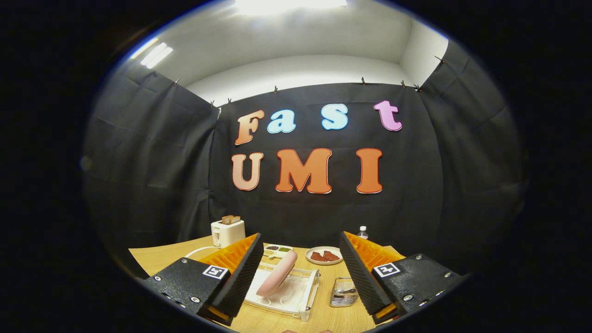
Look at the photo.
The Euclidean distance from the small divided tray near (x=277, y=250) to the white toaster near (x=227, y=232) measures 26.7cm.
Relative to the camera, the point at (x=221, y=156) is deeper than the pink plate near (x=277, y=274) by 86.2cm.
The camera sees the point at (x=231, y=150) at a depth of 109.9cm.
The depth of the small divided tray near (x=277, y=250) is 66.4cm.
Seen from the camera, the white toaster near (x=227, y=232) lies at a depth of 60.8cm.
